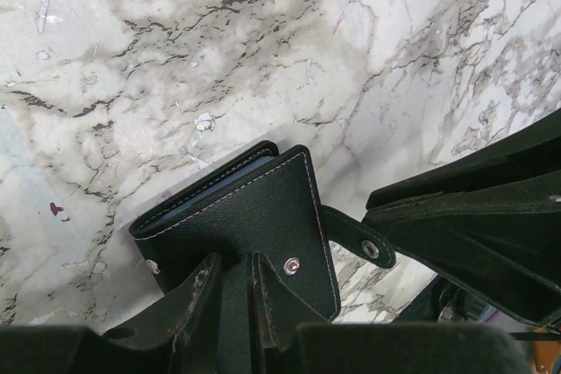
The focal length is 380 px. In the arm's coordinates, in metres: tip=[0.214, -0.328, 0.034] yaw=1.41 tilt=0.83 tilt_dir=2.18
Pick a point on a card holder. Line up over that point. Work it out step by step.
Card holder: pixel (250, 210)
Spot straight below the gripper: (227, 255)
Gap right in the picture ~ 0.011 m
Gap up in the picture ~ 0.017 m
Picture right, in the arm's axes = (cos(yaw), sin(yaw)) = (cos(1.41), sin(1.41)) = (0.160, 0.987)
Picture up, in the arm's axes = (-sin(yaw), cos(yaw)) = (-0.987, 0.160)
Move = gap right * picture right + gap up * picture up = 0.011 * (0.160, 0.987) + 0.017 * (-0.987, 0.160) = (-0.015, 0.014) m
Target = tip + move = (0.214, -0.328) + (-0.015, 0.014) = (0.199, -0.314) m
Distance to move = sqrt((-0.015)**2 + 0.014**2) = 0.021 m
Lined up before moving (within 0.02 m)? 0.021 >= 0.02, so no
